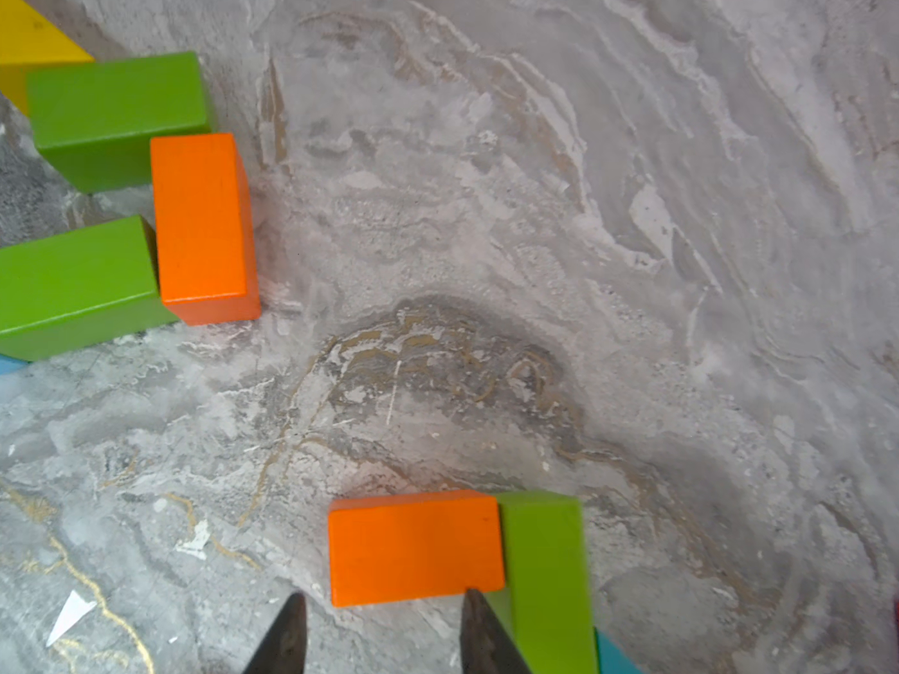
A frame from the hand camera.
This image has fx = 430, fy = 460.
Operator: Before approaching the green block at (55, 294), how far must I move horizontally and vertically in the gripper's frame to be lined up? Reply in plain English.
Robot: Move 114 mm to the left and 44 mm up.
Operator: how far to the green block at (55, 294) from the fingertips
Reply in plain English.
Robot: I estimate 145 mm.
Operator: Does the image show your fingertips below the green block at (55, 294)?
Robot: Yes.
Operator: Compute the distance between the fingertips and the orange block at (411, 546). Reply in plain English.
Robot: About 53 mm.
